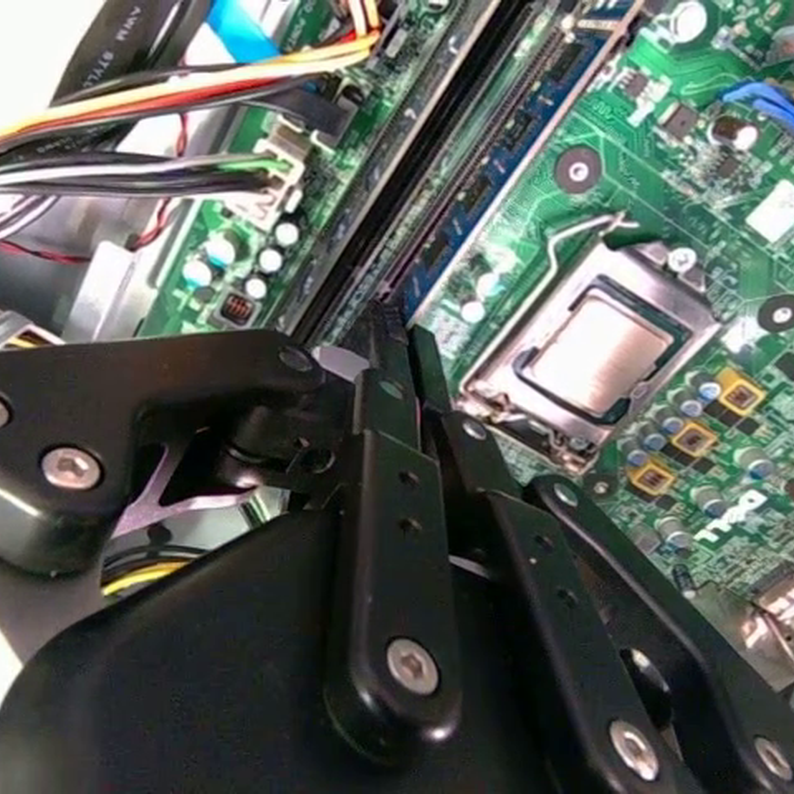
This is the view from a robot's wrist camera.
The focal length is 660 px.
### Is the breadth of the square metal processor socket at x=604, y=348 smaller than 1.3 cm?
no

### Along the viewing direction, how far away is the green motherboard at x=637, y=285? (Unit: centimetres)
It's 17.8 cm away.

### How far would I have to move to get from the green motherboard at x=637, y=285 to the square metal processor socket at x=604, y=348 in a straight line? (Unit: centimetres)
2.0 cm

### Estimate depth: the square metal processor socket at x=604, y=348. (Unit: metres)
About 0.187 m.

